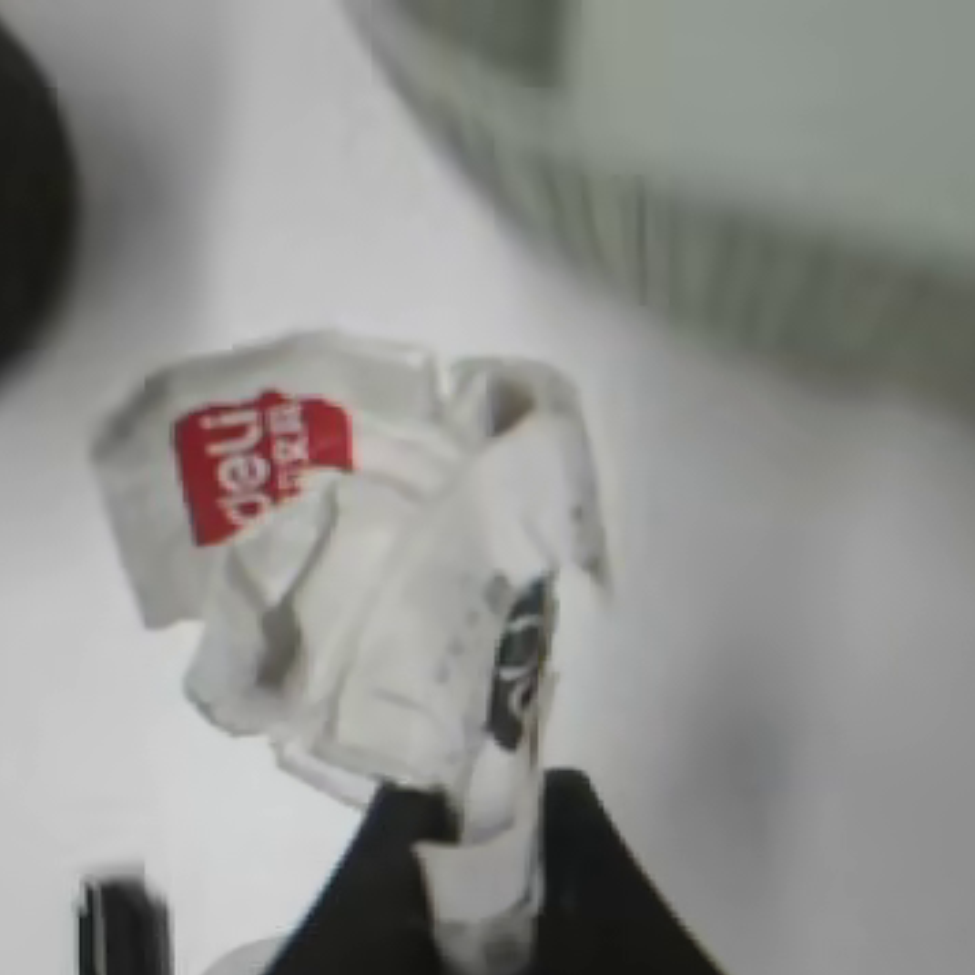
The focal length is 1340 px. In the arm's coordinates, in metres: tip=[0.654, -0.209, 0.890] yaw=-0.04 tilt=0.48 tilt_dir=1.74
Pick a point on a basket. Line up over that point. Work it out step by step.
Basket: pixel (932, 189)
Going straight down, the gripper lands at: (544, 778)
Offset right in the image ≈ 0.063 m
Offset up in the image ≈ 0.094 m
Image right, in the arm's axes = (cos(yaw), sin(yaw)) = (cos(-0.04), sin(-0.04)) = (0.999, -0.040)
Image up, in the arm's axes = (-sin(yaw), cos(yaw)) = (0.040, 0.999)
Move = offset right × image right + offset up × image up = 0.063 × (0.999, -0.040) + 0.094 × (0.040, 0.999) = (0.067, 0.091) m
Goal = tip + move = (0.654, -0.209) + (0.067, 0.091) = (0.721, -0.118) m
Distance to move = √(0.067² + 0.091²) = 0.113 m
Already lined up (within 0.02 m)? 0.113 ≥ 0.02, so no
